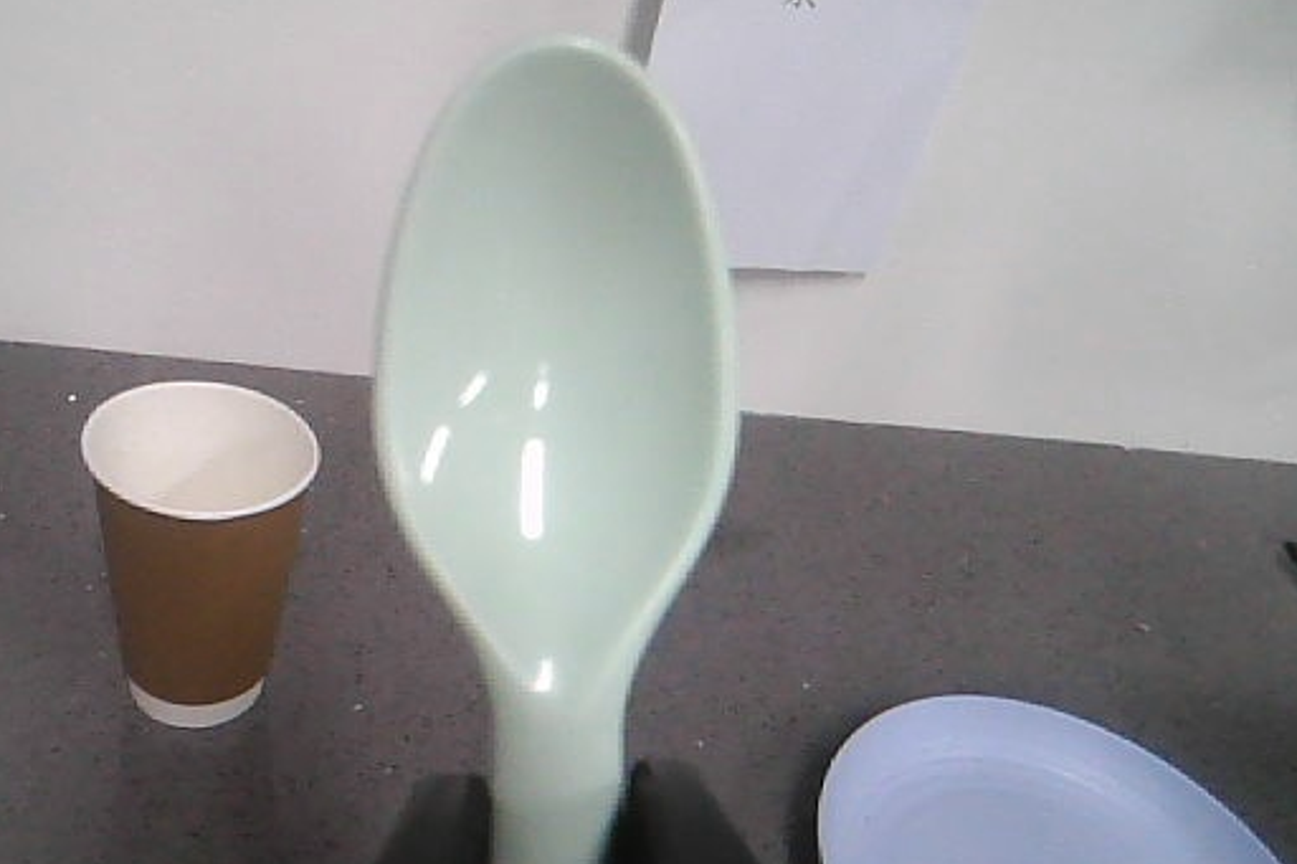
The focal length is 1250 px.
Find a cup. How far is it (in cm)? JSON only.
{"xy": [203, 467], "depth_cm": 53.3}
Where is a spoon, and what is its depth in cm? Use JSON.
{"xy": [558, 350], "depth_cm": 13.5}
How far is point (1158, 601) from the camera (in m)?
0.761
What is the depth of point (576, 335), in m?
0.135
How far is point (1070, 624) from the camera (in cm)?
72.5
